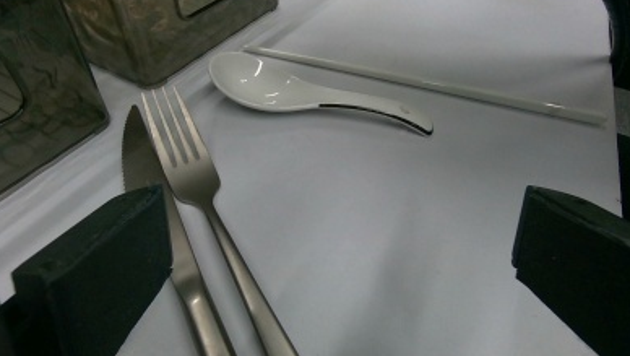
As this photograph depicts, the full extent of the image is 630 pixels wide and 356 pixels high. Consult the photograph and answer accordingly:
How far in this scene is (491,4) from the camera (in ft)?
1.114

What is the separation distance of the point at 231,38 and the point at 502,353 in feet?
0.826

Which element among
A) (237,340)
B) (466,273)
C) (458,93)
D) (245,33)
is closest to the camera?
(237,340)

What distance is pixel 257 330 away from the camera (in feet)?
0.428

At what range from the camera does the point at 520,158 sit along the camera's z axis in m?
0.206

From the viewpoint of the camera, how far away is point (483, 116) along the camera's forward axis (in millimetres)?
229

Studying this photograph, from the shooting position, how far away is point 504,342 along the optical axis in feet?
0.456

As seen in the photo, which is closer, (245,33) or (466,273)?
(466,273)

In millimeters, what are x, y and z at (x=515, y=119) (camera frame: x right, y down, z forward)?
(130, -38, 229)

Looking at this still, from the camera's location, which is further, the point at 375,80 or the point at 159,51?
the point at 375,80

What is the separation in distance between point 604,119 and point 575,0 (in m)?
0.203

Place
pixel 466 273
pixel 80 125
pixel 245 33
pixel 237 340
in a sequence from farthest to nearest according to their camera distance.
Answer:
pixel 245 33
pixel 80 125
pixel 466 273
pixel 237 340

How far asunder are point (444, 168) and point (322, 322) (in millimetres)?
109

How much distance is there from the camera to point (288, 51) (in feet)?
0.845

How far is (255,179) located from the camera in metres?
0.179

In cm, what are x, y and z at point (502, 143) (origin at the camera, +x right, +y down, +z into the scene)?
(11.3, -2.1, 21.3)

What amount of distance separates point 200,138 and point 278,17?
151 millimetres

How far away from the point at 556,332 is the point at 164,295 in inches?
6.19

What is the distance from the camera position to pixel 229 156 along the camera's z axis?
0.617 ft

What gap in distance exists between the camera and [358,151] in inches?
7.80

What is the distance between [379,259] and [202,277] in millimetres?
76

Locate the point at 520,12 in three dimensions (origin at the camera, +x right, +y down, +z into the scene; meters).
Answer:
(0.195, -0.158, 0.334)
